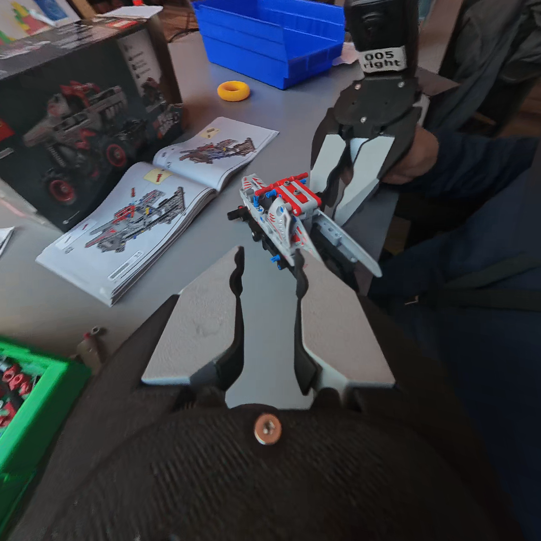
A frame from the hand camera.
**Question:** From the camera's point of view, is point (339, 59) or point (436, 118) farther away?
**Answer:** Point (436, 118).

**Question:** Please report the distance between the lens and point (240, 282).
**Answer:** 0.113 m.

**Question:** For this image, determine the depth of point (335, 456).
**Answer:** 0.046 m.

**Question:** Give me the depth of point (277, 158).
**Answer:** 0.375 m.

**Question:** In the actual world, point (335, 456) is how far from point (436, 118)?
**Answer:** 1.297 m.

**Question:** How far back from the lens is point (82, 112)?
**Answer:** 0.261 m.

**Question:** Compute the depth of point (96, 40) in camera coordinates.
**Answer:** 0.257 m.

